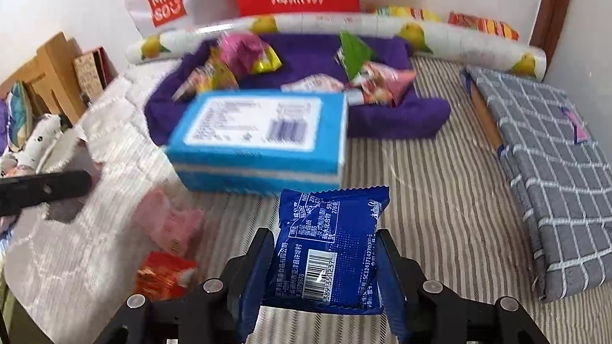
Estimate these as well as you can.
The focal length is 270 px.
Q: If both were moved onto an empty tray, which would take up more of its surface, the blue snack packet at (323, 258) or the blue box at (244, 141)?
A: the blue box
Q: Which of the blue box at (244, 141) or the blue snack packet at (323, 258) would be the wrong answer to 'which is bigger in real life?'
A: the blue snack packet
Q: If an object sitting exactly at the photo's centre swapped places with the grey checked cloth at (537, 130), which way would that object move, left or right?
A: right
